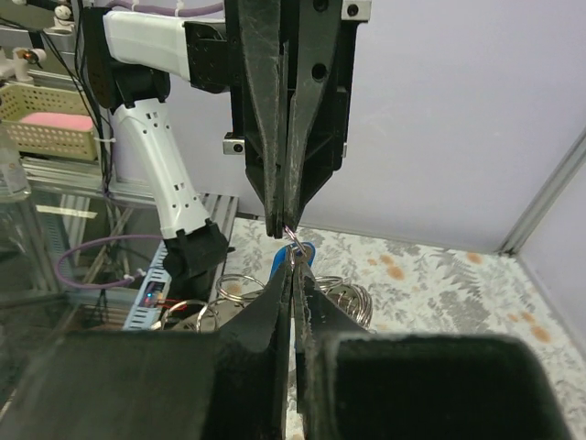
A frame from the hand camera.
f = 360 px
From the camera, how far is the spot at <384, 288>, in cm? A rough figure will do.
~73 centimeters
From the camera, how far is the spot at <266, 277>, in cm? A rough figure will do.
~69 centimeters
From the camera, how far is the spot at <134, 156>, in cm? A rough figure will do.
~80 centimeters
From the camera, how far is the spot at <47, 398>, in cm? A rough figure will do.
~3 centimeters
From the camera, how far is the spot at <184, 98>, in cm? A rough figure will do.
~73 centimeters
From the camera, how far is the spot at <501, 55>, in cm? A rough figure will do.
~67 centimeters
